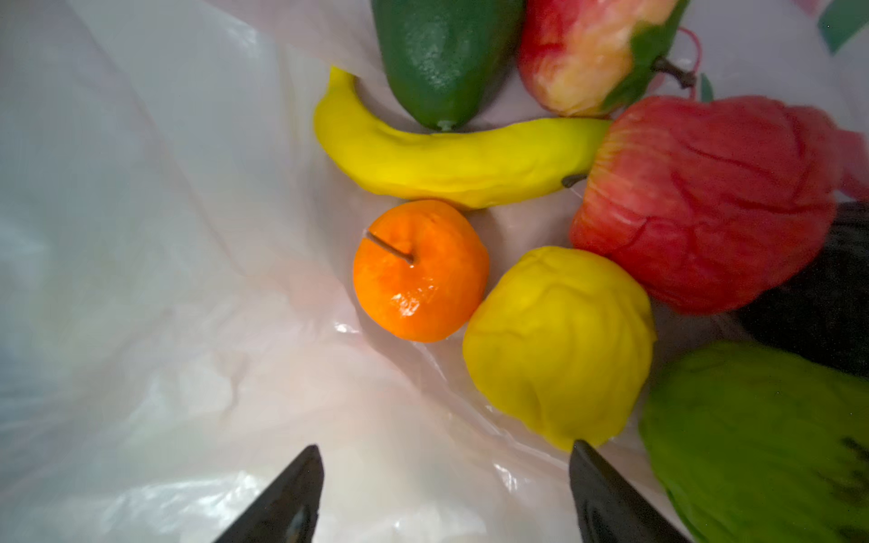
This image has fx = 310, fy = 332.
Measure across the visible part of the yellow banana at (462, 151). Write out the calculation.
True size ≈ 13.7 cm
Opposite edges: (313, 122), (578, 174)
Size in the image = sqrt((578 - 313)^2 + (174 - 122)^2) = 270 px
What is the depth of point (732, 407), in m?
0.100
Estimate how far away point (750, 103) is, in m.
0.097
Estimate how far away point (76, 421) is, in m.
0.216
